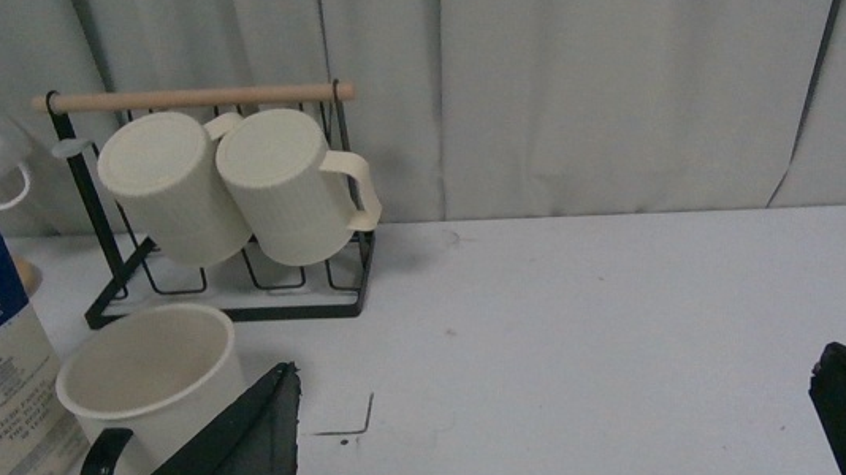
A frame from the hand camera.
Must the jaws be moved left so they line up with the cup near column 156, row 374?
yep
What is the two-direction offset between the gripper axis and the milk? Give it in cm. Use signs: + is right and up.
-27.2, -22.0
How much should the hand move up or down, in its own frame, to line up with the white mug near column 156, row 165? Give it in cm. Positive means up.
-10.7
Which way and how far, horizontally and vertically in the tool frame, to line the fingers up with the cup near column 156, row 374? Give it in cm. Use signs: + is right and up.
-21.7, -21.6
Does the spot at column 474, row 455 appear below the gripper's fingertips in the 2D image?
yep
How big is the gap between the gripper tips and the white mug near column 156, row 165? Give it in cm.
39.7
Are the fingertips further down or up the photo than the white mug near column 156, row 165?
down
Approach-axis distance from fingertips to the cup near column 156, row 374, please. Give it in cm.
22.4
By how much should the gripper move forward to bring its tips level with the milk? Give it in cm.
17.5
